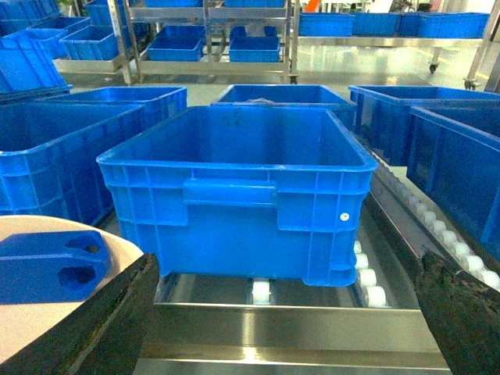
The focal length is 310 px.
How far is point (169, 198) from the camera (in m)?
0.357
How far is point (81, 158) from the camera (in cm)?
49.4
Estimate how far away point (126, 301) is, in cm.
7.8
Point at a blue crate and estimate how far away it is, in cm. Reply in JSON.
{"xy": [233, 191], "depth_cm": 33.1}
